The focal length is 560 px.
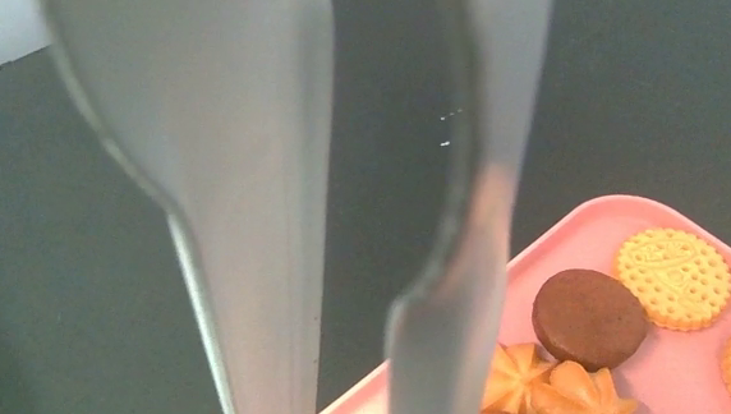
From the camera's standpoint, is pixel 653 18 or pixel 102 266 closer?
pixel 102 266

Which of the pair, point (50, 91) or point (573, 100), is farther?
point (50, 91)

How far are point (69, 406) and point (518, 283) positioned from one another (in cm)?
21.8

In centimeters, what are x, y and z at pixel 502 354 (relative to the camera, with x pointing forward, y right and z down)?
(24.2, 5.8, 6.2)

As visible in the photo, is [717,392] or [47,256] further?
[47,256]

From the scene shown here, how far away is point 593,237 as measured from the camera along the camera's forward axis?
27.8 cm

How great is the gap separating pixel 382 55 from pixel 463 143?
94mm

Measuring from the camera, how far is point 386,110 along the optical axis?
13.65 inches

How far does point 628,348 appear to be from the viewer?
0.231 m

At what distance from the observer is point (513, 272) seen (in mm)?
266

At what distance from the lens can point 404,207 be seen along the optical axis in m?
0.303

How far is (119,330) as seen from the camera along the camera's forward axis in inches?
10.86

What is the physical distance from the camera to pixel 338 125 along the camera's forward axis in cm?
34.4

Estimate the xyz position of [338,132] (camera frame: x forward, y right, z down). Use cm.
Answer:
(34.0, -1.7, -4.6)

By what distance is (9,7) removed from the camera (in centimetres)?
45.9

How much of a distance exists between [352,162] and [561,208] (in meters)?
0.117

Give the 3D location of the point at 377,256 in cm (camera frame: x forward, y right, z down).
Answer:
(28.8, 0.6, 2.5)

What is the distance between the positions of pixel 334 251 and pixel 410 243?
4.0cm

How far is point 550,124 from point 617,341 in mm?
141

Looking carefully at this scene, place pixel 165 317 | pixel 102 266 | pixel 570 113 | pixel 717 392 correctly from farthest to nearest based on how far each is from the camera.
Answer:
pixel 570 113, pixel 102 266, pixel 165 317, pixel 717 392

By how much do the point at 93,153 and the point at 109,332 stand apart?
13.2cm

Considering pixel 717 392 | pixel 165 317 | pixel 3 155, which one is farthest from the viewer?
pixel 3 155

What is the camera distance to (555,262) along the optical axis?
27.2 cm
